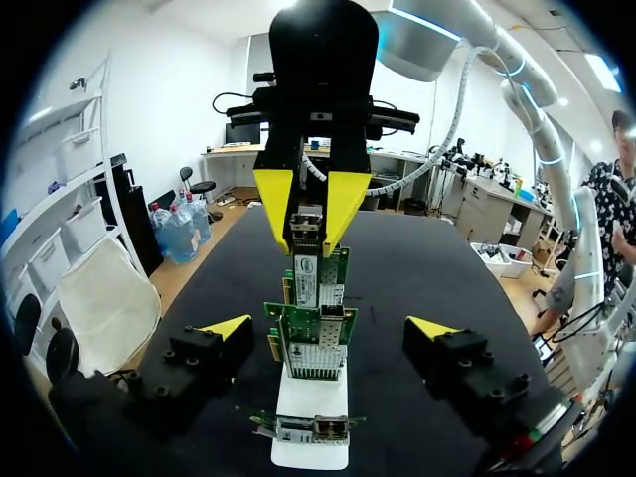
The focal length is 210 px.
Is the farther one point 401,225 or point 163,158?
point 163,158

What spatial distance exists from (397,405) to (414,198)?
9.317ft

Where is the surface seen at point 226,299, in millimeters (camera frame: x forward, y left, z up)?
(318, 173, -96)

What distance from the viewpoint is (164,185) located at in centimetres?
170.5

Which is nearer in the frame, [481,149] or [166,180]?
[166,180]

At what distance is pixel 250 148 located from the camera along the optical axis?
2367mm

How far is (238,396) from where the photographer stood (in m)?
0.186

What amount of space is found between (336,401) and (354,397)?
2.5 cm

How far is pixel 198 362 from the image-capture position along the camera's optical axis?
2.19 inches

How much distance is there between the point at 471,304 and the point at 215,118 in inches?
129.50

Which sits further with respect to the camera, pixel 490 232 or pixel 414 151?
pixel 414 151

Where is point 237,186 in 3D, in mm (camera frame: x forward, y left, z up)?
(3154, 1503, 941)

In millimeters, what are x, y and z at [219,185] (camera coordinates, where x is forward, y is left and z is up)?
(2751, 1625, 864)

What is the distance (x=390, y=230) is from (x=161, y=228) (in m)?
1.750

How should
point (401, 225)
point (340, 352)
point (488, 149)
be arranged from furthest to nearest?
1. point (488, 149)
2. point (401, 225)
3. point (340, 352)

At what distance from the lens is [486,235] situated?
1597mm

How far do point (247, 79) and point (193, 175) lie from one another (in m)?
1.683

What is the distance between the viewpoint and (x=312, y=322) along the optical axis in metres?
0.145

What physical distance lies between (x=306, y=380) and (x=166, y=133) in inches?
99.71

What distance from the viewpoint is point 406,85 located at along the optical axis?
6.950 ft

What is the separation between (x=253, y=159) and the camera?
288.8 centimetres

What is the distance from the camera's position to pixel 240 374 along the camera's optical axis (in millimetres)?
213

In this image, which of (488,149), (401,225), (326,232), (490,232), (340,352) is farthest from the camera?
(488,149)
